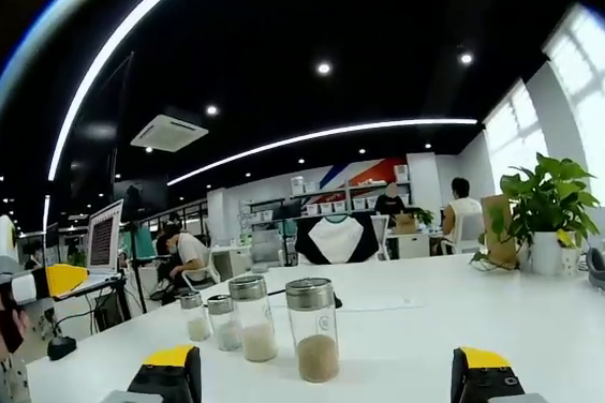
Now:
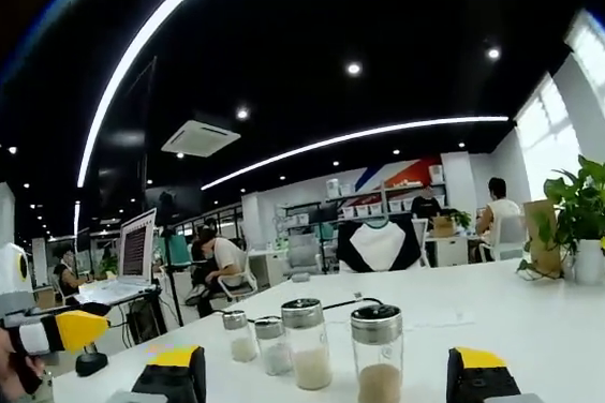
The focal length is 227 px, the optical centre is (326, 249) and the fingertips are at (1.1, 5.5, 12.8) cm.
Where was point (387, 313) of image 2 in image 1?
[319, 283]
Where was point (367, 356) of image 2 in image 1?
[303, 325]
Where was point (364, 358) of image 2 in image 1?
[300, 327]
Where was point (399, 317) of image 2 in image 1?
[329, 287]
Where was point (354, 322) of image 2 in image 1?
[289, 290]
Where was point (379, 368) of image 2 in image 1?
[316, 339]
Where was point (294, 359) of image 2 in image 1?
[242, 334]
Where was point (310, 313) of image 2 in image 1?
[253, 286]
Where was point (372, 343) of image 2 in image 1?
[305, 309]
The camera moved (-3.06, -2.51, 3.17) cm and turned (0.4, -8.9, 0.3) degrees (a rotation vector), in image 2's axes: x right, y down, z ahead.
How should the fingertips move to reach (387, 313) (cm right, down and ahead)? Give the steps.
Match in image 1: (319, 283)
Lens distortion: too large to triangulate
Estimated depth: about 21.1 cm
Right of the camera: about 6.1 cm
Down from the camera: about 6.3 cm
From the fingertips = (right, down, depth) - fingertips = (6.1, 6.3, 21.1) - (1.1, 5.5, 12.8) = (5.0, 0.8, 8.3) cm
Between the fingers? no
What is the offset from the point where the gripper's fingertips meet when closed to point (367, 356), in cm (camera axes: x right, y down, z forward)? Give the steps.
Match in image 1: (303, 325)
Lens distortion: too large to triangulate
Estimated depth: about 20.3 cm
Right of the camera: about 4.1 cm
Down from the camera: about 10.5 cm
From the fingertips = (right, down, depth) - fingertips = (4.1, 10.5, 20.3) - (1.1, 5.5, 12.8) = (3.0, 5.0, 7.5) cm
Between the fingers? no
